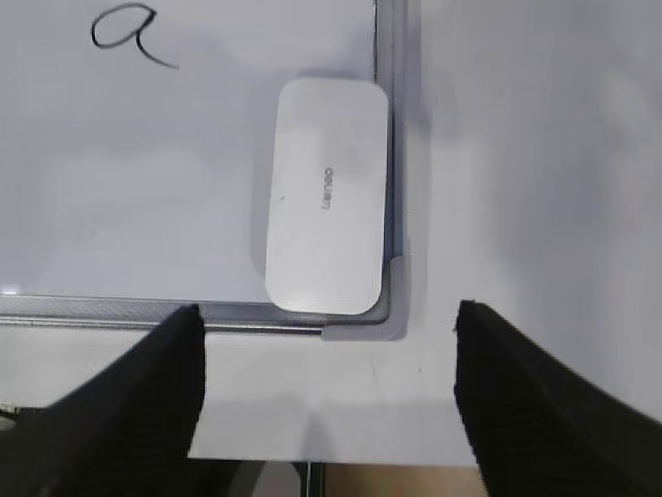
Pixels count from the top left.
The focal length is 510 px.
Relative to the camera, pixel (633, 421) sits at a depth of 7.4 cm.
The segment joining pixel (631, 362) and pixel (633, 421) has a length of 25.5 cm.
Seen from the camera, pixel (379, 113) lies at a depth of 27.8 cm.
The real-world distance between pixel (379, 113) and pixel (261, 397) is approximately 17.3 cm.
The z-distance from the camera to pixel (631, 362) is 29.1 cm.
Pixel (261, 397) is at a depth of 29.2 cm.
